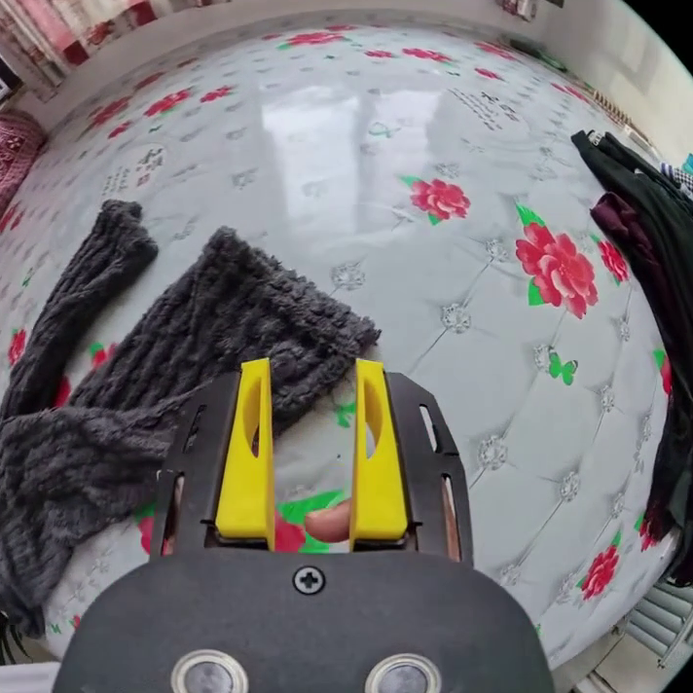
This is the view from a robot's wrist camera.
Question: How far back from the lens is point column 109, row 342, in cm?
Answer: 25.4

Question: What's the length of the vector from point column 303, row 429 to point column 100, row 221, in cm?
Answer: 40.3

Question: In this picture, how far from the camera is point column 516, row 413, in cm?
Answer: 23.4

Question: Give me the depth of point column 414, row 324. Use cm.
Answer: 25.8

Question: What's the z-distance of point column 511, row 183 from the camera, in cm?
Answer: 32.5

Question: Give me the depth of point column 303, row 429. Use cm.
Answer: 22.8

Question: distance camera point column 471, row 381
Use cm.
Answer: 24.3

